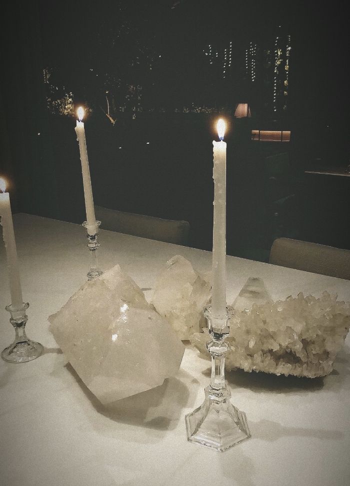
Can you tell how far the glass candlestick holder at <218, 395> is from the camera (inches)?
35.3 inches from the camera.
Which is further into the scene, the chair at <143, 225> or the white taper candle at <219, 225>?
Farther: the chair
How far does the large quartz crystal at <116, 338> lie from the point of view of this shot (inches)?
Depth: 37.2 inches.
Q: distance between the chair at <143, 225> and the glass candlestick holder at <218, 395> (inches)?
It comes to 45.3 inches.
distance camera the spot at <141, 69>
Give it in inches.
Roughly 107.6 inches from the viewpoint.
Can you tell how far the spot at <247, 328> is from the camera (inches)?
38.9 inches from the camera.
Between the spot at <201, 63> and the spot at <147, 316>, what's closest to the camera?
The spot at <147, 316> is in front.
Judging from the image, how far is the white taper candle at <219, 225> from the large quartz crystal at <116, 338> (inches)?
Somewhere around 9.5 inches.
